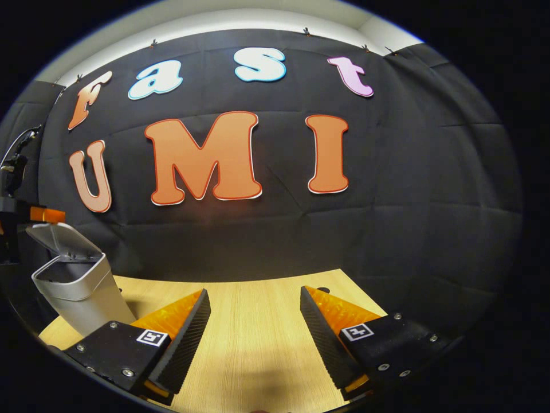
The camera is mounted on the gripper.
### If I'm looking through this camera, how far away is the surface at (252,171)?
53.5 cm.

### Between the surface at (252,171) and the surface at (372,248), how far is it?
60.9 cm.

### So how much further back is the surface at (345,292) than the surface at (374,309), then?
12.2 cm.

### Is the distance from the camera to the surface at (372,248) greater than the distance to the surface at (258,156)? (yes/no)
Yes.

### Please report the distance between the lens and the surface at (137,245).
51.9 cm.

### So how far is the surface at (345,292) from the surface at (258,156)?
59.1 cm.

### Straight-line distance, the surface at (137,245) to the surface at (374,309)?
85.8 cm.

